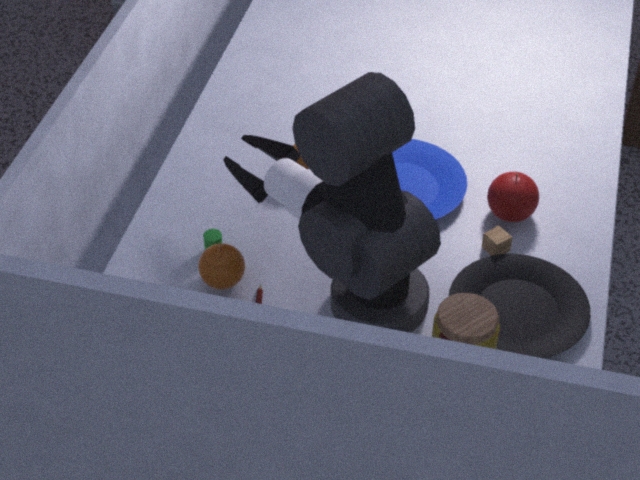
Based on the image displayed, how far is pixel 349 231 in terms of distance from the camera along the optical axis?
142.3 cm

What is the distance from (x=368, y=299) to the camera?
4.850ft

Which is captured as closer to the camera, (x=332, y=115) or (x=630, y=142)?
(x=332, y=115)

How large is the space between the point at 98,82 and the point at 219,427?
83.4cm

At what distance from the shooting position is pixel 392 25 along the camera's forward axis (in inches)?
82.62

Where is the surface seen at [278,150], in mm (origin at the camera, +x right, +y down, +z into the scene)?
(-62, -134, 1617)

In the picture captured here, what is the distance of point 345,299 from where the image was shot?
1.540m

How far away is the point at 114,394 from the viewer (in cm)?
105.2

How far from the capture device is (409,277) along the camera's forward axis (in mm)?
1519

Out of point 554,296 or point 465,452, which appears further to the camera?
point 554,296

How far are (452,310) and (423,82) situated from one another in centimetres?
67.4

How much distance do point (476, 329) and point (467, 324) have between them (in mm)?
14

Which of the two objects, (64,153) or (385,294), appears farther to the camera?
(64,153)

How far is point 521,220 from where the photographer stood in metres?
1.684

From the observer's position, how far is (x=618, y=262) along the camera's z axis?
8.922 ft

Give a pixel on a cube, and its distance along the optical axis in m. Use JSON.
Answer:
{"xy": [496, 241], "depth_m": 1.630}

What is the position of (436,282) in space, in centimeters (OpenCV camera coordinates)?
(17.4, 6.3, 161.2)

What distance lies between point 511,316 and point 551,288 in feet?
0.275
